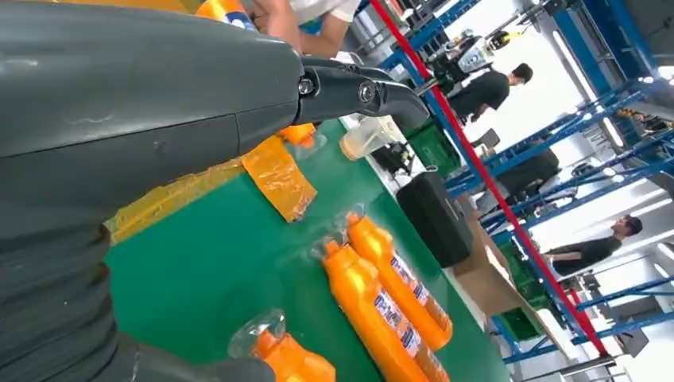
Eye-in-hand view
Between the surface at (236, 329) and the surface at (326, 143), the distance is 479 mm.
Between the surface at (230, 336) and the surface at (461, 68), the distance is 4522 mm.
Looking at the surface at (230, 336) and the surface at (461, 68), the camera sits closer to the surface at (230, 336).
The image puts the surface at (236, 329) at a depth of 352 mm.
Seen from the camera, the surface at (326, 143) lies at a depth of 753 mm.
